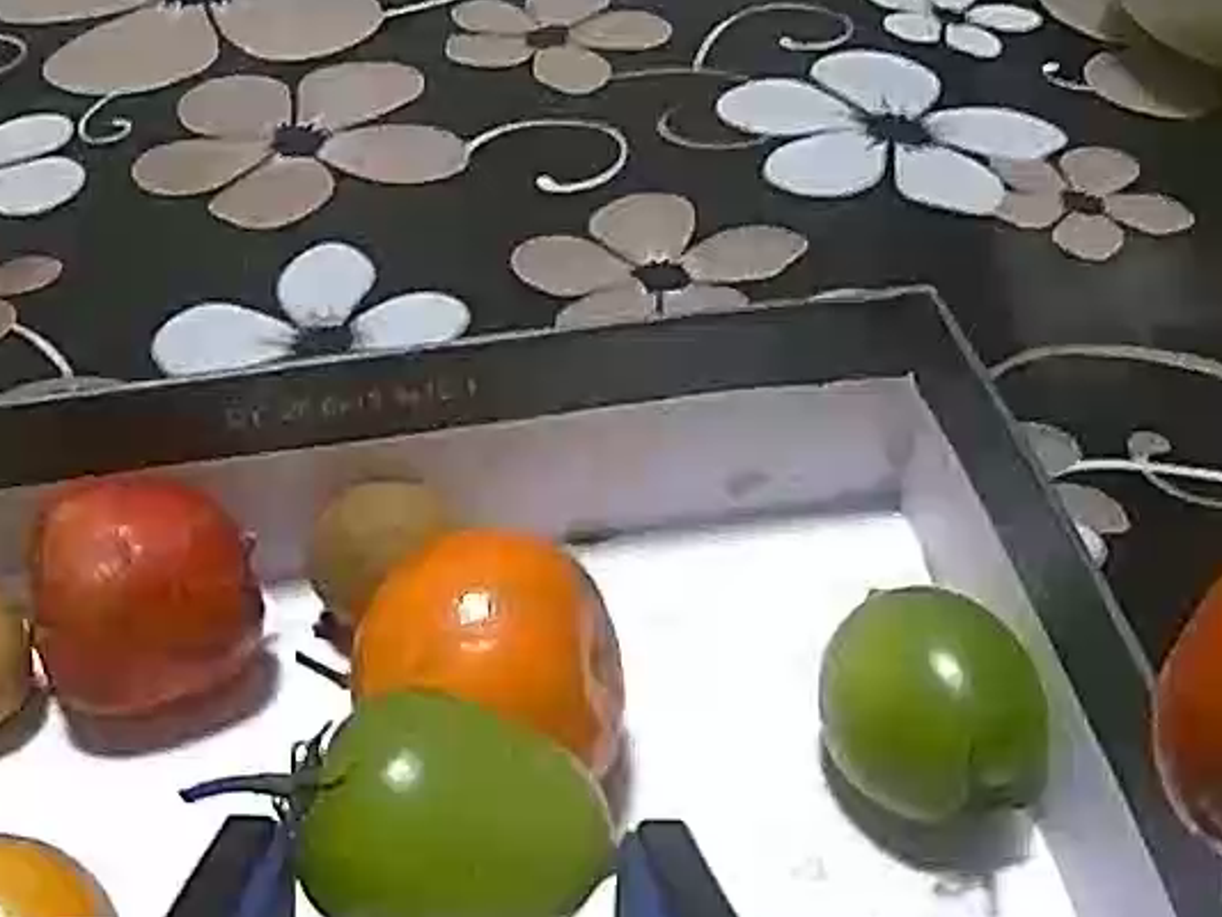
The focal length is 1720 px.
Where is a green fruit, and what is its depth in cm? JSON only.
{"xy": [929, 700], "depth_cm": 21.7}
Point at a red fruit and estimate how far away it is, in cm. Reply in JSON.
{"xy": [136, 597], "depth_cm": 23.3}
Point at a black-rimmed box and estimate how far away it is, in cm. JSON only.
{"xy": [1007, 445], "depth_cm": 23.0}
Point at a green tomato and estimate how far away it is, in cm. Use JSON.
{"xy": [455, 833], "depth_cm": 15.2}
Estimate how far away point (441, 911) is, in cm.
15.2
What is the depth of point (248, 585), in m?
0.244
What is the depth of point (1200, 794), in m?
0.124
